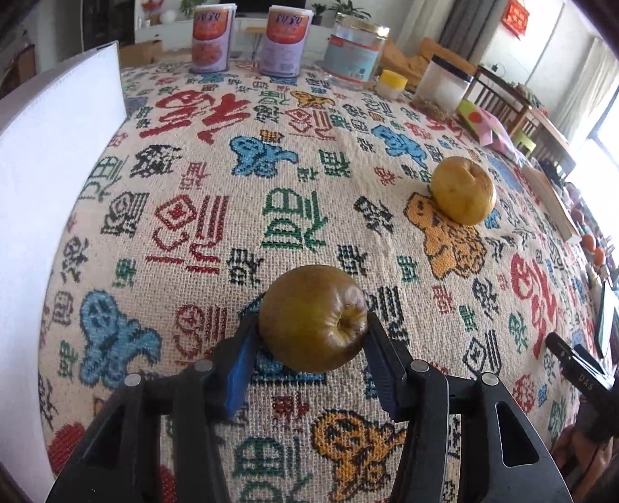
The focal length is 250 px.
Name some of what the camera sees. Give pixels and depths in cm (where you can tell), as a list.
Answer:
- white box [37,197]
- yellow pear [463,196]: 18.1 cm
- brownish-green pear [313,318]: 9.2 cm
- glass jar [358,54]
- small yellow pot [393,83]: 33.7 cm

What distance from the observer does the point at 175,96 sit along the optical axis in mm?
237

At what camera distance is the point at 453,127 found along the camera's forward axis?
38.1cm

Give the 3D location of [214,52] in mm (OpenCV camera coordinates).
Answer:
(-142, -300, 264)

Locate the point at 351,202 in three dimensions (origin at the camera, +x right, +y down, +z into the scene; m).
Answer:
(0.033, -0.038, 0.190)

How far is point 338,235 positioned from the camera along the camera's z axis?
0.562ft

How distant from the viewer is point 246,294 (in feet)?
0.442

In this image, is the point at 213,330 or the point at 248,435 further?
the point at 213,330

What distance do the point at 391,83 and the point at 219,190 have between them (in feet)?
1.181

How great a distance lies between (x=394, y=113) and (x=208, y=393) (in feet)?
1.325

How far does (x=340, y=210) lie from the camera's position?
18.3 centimetres

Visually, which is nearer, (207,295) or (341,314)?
(341,314)

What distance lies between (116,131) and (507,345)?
1.424ft

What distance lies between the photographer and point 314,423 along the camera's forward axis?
10.5 cm

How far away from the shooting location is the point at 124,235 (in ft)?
0.437

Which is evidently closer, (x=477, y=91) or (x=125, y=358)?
(x=125, y=358)

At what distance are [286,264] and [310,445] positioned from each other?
10.5cm

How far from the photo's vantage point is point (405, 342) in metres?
0.137
